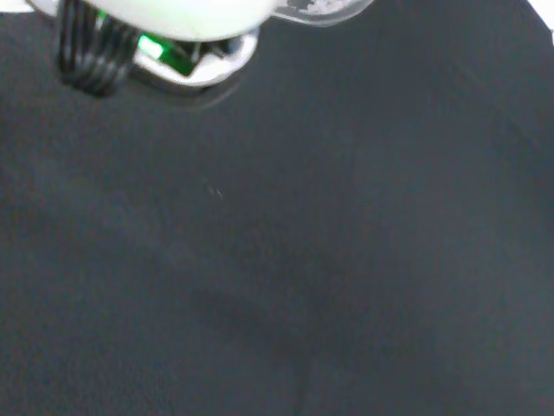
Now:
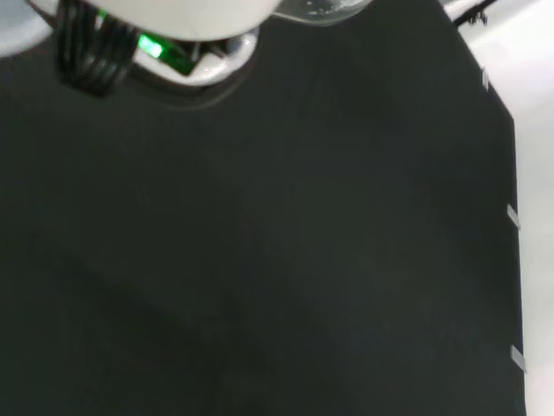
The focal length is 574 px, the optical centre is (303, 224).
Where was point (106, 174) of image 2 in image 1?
[175, 168]
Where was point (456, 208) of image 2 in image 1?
[540, 178]
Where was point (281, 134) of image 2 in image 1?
[345, 115]
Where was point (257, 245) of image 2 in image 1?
[333, 230]
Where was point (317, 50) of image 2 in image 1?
[375, 27]
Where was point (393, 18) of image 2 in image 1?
out of view
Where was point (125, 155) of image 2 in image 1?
[192, 148]
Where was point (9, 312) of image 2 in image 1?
[94, 311]
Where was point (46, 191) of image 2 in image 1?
[118, 189]
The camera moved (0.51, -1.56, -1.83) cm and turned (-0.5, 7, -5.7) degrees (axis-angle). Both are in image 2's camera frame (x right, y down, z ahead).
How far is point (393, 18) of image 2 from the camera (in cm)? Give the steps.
Match in image 1: out of view, so can't triangulate
Depth by eye ≈ 78.1 cm
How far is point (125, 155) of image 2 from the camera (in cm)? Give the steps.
Match in image 1: (192, 148)
Lens distortion: small
With the camera's turn undone = (192, 148) rotated by (0.5, -7, 5.7) degrees = (126, 126)
Disparity in y = 126 − 155 = -29 px
Pixels from centre = 126 − 224 = -98 px
Depth = (focal length × move down − pixels from centre × move ahead) ÷ disparity = (574 × (-1.56) − (-98) × (-1.83)) ÷ (-29) = (-895.44 − 179.34) ÷ (-29) = -1074.78 ÷ (-29) = 37.1 cm
